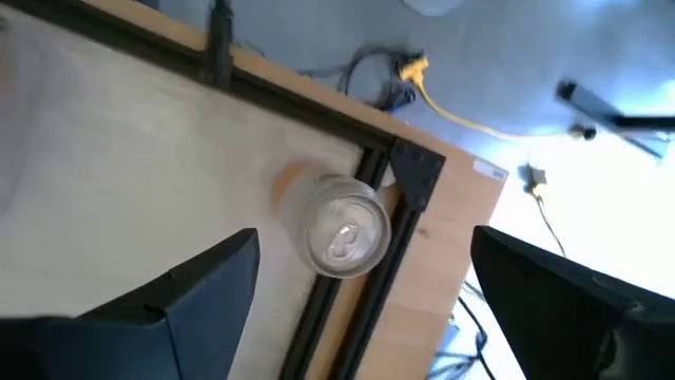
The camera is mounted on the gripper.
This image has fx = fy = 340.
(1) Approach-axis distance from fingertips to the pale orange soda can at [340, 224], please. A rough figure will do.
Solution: 3 in along the approach axis.
